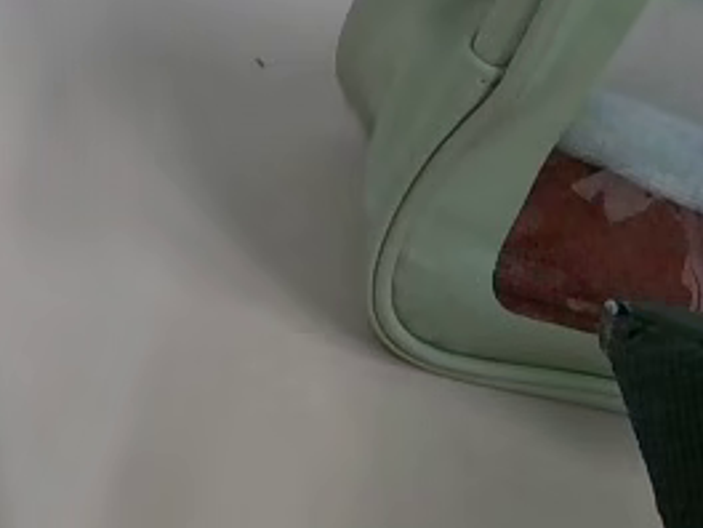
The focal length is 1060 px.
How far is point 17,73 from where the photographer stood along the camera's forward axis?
25.9cm

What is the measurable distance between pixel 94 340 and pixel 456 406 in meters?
0.08

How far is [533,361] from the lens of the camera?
0.24 m

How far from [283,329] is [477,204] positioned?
0.177 ft

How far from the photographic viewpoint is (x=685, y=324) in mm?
98

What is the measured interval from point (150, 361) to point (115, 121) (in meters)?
0.07

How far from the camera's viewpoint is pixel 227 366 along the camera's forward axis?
225mm

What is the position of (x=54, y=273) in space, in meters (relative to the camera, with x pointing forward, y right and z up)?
(0.219, -0.063, -0.002)

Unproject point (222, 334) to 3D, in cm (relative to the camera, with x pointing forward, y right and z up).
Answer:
(23.1, -2.8, -1.5)

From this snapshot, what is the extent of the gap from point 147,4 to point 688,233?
15.9 cm

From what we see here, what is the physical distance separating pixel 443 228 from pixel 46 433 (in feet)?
0.29

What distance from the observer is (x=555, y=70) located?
0.642ft

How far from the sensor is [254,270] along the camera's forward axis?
0.24 metres

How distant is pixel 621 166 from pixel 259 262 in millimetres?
83

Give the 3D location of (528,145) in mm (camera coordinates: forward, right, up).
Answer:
(206, 33, 22)

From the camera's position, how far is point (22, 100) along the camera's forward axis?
0.25 meters

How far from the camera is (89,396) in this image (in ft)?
0.67

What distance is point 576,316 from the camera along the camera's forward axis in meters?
0.23
